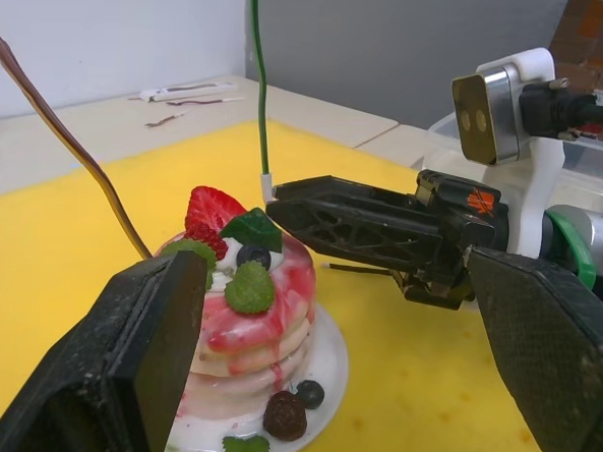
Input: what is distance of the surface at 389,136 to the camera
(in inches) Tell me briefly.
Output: From where the picture was taken, the surface at 389,136 is about 23.2 inches away.
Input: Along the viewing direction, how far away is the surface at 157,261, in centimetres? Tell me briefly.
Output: Along the camera's viewing axis, the surface at 157,261 is 8.2 centimetres out.
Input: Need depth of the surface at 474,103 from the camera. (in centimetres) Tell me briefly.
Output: The surface at 474,103 has a depth from the camera of 17.0 centimetres.
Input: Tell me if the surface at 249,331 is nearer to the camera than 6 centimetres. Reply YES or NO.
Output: NO
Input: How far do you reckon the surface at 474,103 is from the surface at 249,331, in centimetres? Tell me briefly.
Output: Going straight from the surface at 474,103 to the surface at 249,331 covers 13.2 centimetres.
